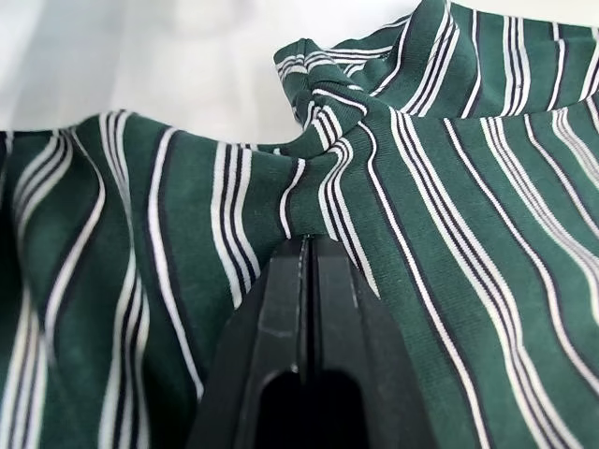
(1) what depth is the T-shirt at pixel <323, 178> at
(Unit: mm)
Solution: Maybe 106 mm.
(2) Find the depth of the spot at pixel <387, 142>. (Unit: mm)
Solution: Its depth is about 118 mm.
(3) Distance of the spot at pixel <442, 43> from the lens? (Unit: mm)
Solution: The spot at pixel <442, 43> sits about 141 mm away.
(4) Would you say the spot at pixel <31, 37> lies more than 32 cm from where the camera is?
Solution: no
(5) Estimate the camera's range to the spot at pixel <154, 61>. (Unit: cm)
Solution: 15.4 cm.
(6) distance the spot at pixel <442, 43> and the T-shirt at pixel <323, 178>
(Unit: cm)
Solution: About 10.3 cm, straight-line.
